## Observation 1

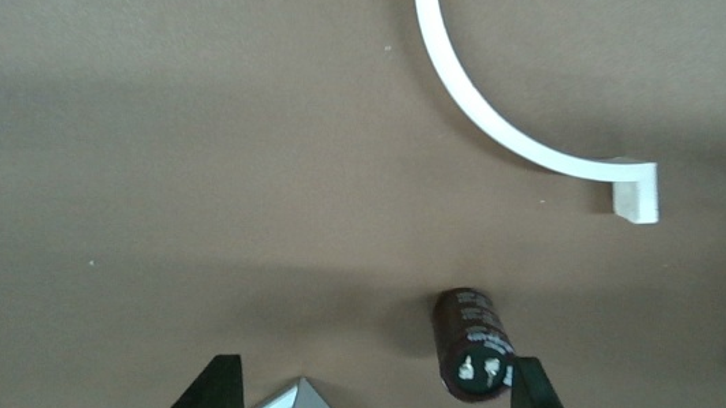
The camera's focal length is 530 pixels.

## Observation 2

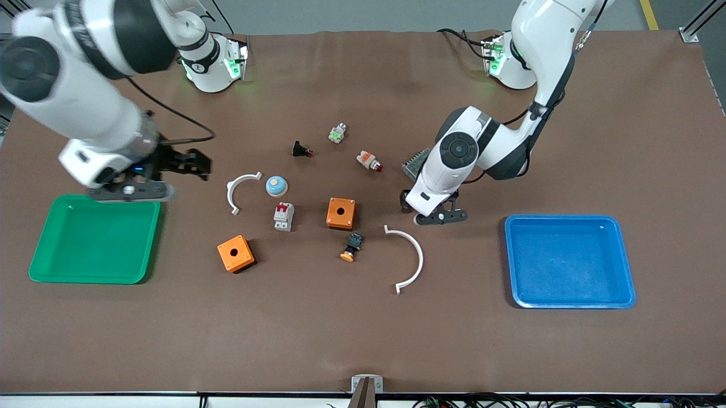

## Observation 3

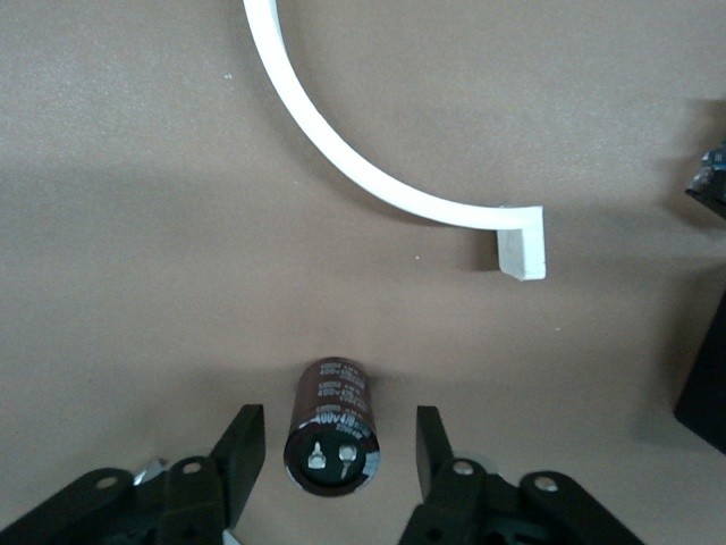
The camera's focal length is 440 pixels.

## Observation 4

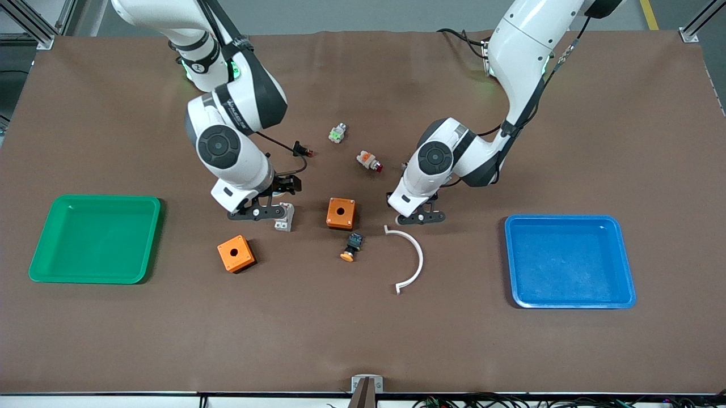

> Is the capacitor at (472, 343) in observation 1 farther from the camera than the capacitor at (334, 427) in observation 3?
yes
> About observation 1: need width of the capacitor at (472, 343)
1.1 inches
